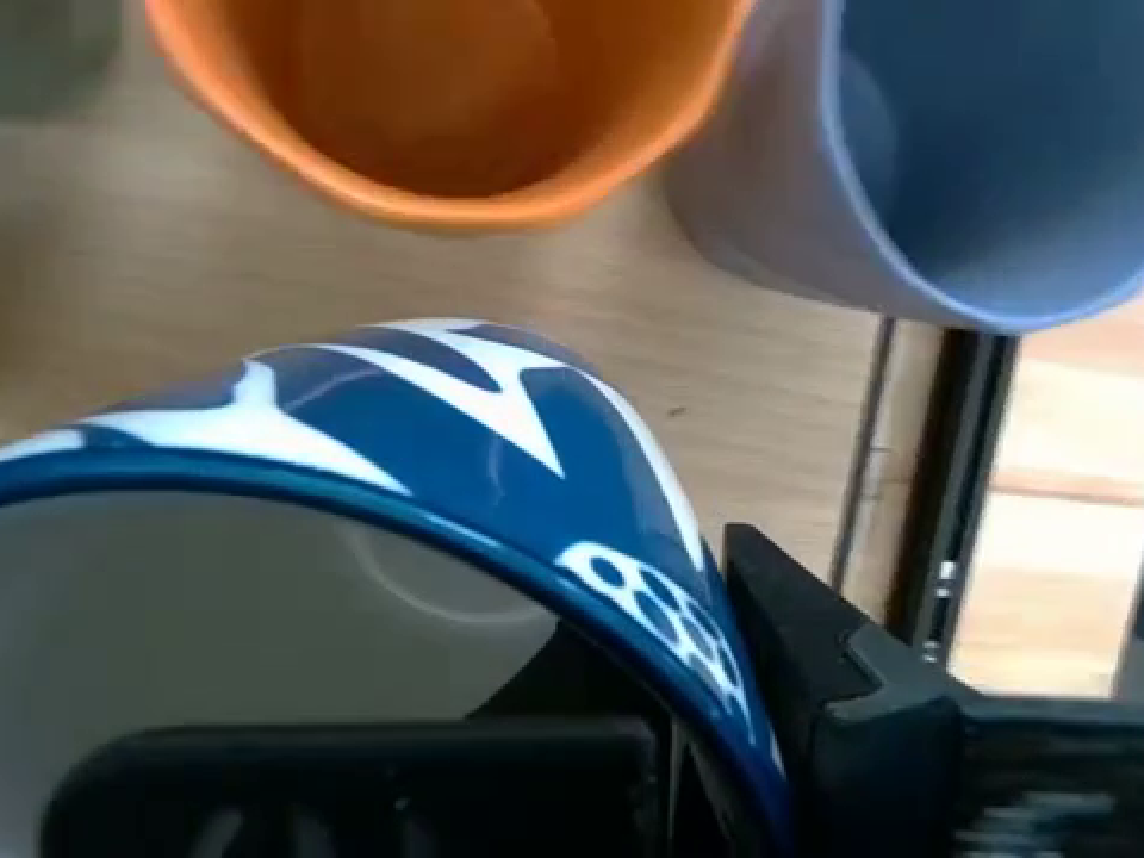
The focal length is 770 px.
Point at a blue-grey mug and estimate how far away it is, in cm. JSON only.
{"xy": [1033, 144], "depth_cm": 18.0}
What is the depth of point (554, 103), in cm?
20.1
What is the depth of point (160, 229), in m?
0.18
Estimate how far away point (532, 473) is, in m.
0.07
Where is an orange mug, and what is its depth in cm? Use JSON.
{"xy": [446, 96], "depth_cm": 19.5}
